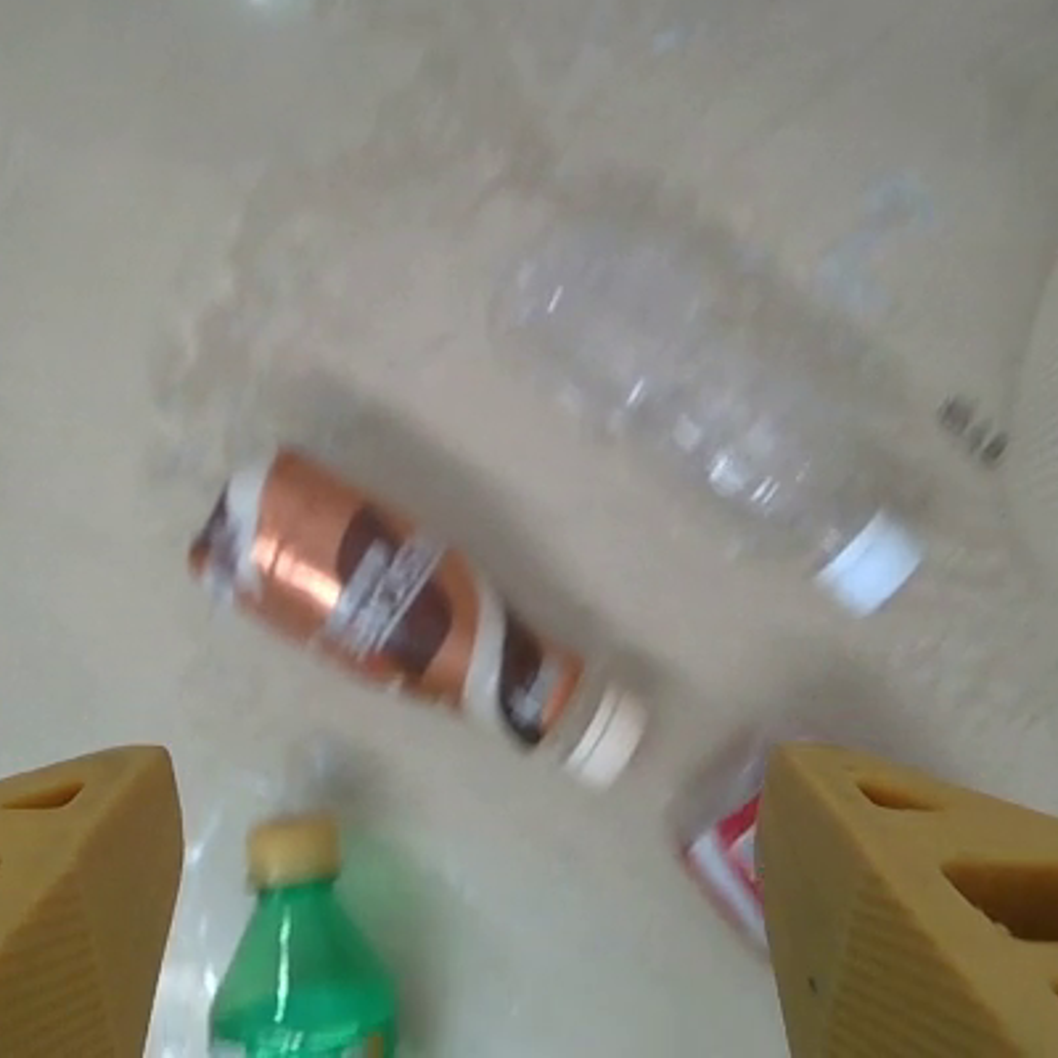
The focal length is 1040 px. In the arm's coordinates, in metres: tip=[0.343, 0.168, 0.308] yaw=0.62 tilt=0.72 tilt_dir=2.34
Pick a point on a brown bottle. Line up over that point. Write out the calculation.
Brown bottle: at (406, 607)
Spot straight below the gripper: (579, 708)
Offset right in the image ≈ -0.054 m
Offset up in the image ≈ 0.033 m
Image right, in the arm's axes = (cos(yaw), sin(yaw)) = (cos(0.62), sin(0.62)) = (0.814, 0.581)
Image up, in the arm's axes = (-sin(yaw), cos(yaw)) = (-0.581, 0.814)
Move = offset right × image right + offset up × image up = -0.054 × (0.814, 0.581) + 0.033 × (-0.581, 0.814) = (-0.063, -0.005) m
Target = tip + move = (0.343, 0.168) + (-0.063, -0.005) = (0.280, 0.163) m
Length of the move = √((-0.063)² + (-0.005)²) = 0.063 m
Lined up before moving (within 0.02 m)? 0.063 ≥ 0.02, so no
